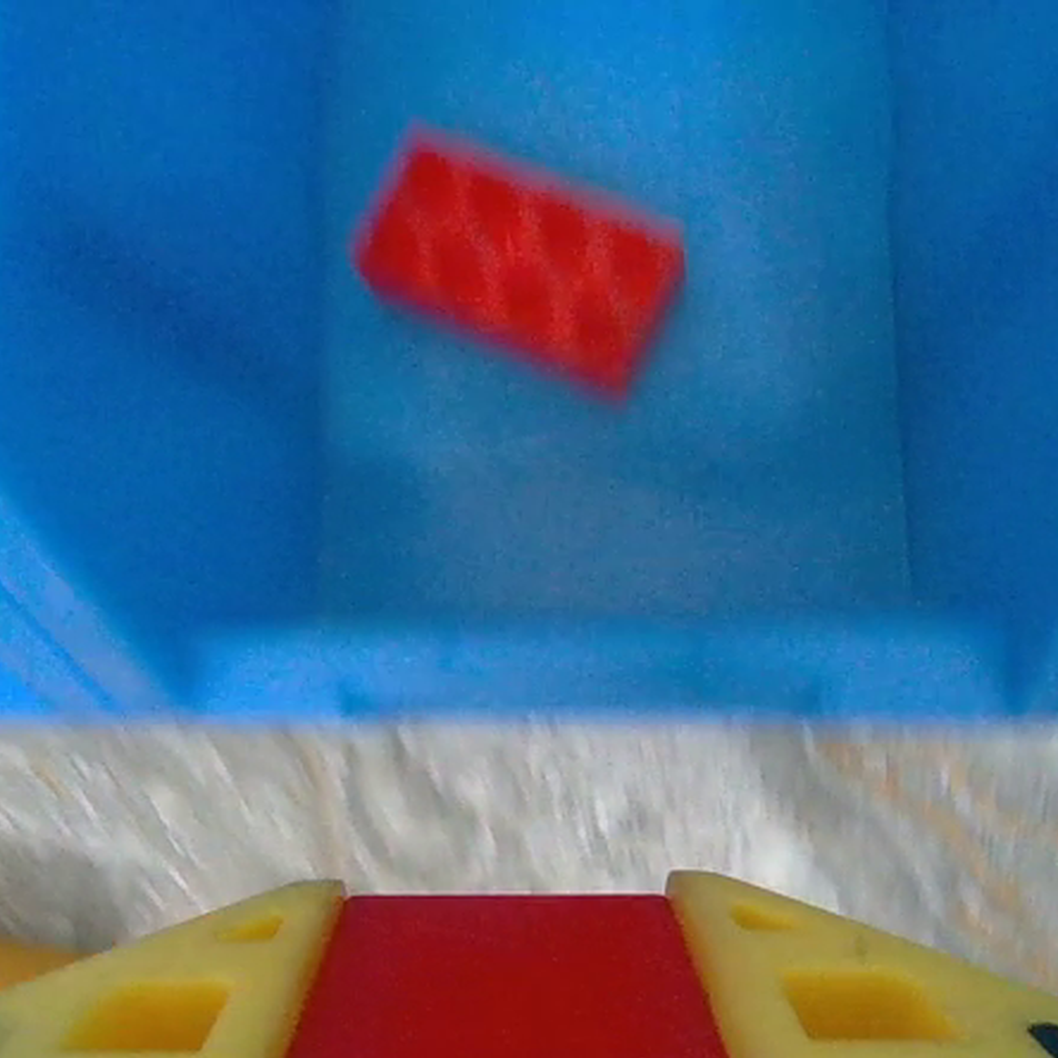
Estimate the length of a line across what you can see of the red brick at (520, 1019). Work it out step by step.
Physical size ≈ 3.2 cm
Opposite edges: (301, 1019), (713, 1019)
Size in the image = 713 - 301 = 412 px
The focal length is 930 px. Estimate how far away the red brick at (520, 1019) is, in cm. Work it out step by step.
Distance from the camera = focal length · physical size / size in the image = 930 · 3.2 / 412 = 7.2 cm
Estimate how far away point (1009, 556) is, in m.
0.128
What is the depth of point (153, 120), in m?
0.148
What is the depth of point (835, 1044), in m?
0.061
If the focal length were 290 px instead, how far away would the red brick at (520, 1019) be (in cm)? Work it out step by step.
Distance from the camera = focal length · physical size / size in the image = 290 · 3.2 / 412 = 2.3 cm
